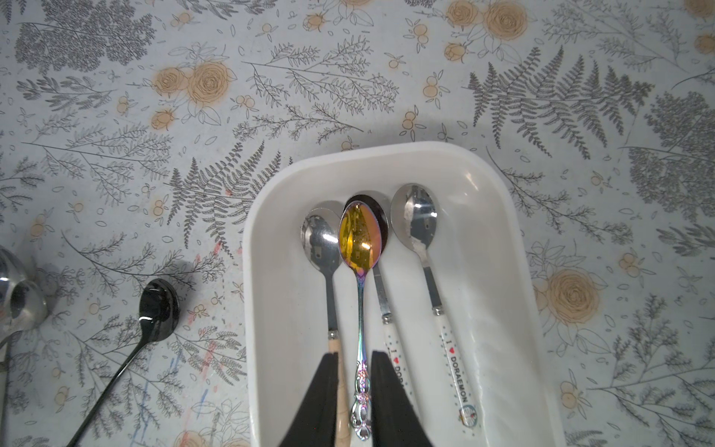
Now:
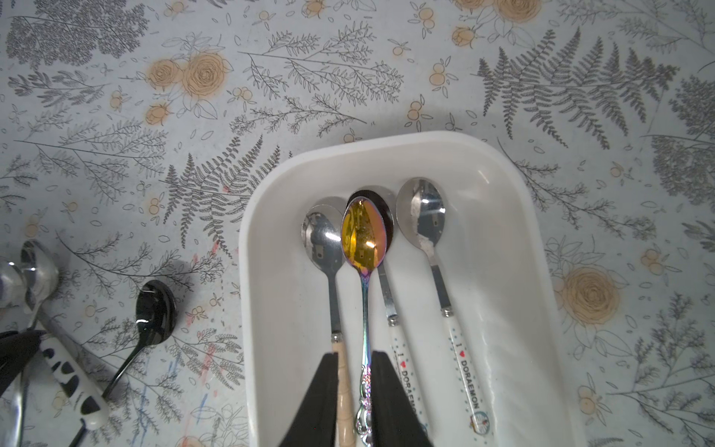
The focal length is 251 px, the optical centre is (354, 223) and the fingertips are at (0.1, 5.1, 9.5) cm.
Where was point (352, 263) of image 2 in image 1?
[349, 263]
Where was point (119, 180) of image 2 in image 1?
[124, 182]
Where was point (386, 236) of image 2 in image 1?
[381, 238]
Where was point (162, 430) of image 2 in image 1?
[163, 425]
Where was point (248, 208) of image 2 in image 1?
[251, 211]
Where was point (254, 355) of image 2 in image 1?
[256, 353]
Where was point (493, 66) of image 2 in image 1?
[483, 80]
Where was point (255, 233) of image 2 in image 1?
[257, 234]
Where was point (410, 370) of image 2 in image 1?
[403, 365]
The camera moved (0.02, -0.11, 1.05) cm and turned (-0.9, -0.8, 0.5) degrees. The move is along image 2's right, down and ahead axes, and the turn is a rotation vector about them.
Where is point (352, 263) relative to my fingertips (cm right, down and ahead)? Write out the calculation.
Same point in image 1: (349, 263)
Lens distortion: small
Without the rotation = (349, 263) rotated by (0.9, 0.8, -0.5) degrees = (353, 259)
Disparity in y = 259 - 263 = -4 px, too small to triangulate
Estimated depth ~ 18.5 cm
Right of the camera ~ -0.1 cm
Down from the camera ~ 2.7 cm
From the fingertips = (right, down, depth) - fingertips = (-0.1, 2.7, 18.5) - (0.1, 5.1, 9.5) = (-0.2, -2.4, 9.0) cm
Between the fingers? no
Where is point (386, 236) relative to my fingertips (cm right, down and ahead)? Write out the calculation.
Same point in image 1: (381, 238)
Lens distortion: small
Without the rotation = (381, 238) rotated by (0.9, 0.8, -0.5) degrees = (385, 234)
Disparity in y = 234 - 236 = -2 px, too small to triangulate
Estimated depth ~ 18.6 cm
Right of the camera = (x - centre x) * depth / focal length = (386 - 354) * 18.6 / 251 = 2.4 cm
Down from the camera = (y - centre y) * depth / focal length = (236 - 223) * 18.6 / 251 = 1.0 cm
From the fingertips = (right, down, depth) - fingertips = (2.4, 1.0, 18.6) - (0.1, 5.1, 9.5) = (2.3, -4.1, 9.1) cm
Between the fingers? no
